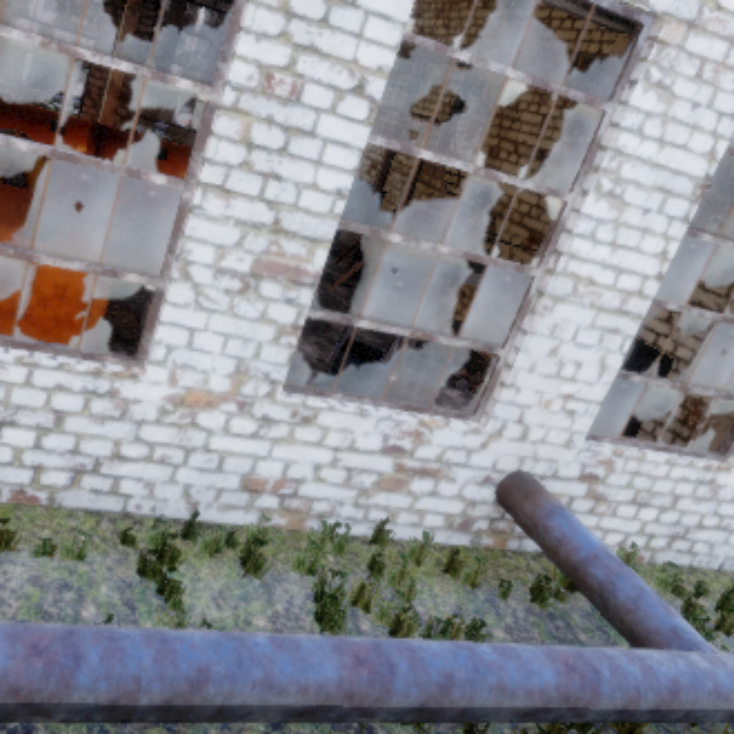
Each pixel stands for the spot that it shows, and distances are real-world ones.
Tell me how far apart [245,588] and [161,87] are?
65.2 feet

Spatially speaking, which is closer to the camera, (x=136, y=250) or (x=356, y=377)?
(x=356, y=377)

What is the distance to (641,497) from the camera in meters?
11.5

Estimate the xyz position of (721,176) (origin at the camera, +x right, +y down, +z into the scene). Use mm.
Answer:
(6197, -3523, 13998)

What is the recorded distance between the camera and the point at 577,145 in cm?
1661

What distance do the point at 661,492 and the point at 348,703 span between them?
294 inches

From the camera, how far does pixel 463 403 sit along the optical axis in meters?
14.7

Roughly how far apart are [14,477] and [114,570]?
1.50 metres

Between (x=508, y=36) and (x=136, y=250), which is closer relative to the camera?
(x=136, y=250)

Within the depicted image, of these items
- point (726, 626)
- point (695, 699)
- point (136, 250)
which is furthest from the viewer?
point (136, 250)

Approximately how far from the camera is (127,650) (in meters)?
4.82

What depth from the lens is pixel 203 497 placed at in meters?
8.46

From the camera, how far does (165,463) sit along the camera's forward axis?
8.05m

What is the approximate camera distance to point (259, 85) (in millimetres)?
6580

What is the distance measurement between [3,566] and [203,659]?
2.88 meters

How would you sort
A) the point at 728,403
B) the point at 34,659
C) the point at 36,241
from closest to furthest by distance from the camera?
the point at 34,659 → the point at 36,241 → the point at 728,403

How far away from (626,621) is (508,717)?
100 inches

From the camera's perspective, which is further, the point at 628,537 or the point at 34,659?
the point at 628,537

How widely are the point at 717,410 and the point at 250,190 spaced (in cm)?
909

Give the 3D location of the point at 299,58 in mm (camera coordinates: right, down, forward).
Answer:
(-669, -2997, 6627)

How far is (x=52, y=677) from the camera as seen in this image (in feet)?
14.7

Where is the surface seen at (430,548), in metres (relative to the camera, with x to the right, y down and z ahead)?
(0.72, 2.35, 10.13)

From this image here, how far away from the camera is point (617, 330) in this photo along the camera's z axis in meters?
9.86
